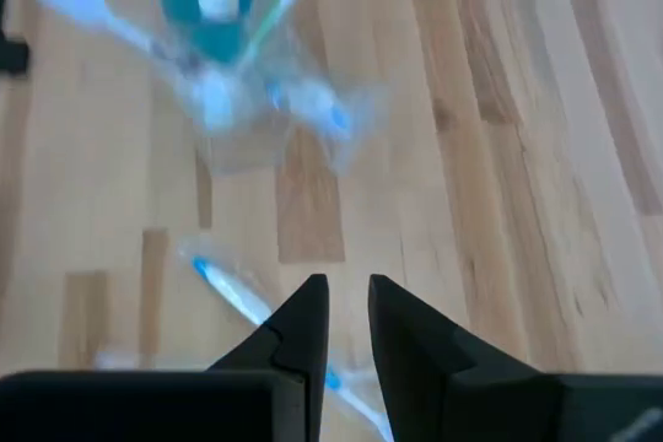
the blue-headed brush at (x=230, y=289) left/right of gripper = Left
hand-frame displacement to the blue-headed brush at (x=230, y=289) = Left by 2.4 inches / down by 2.8 inches / forward by 4.9 inches
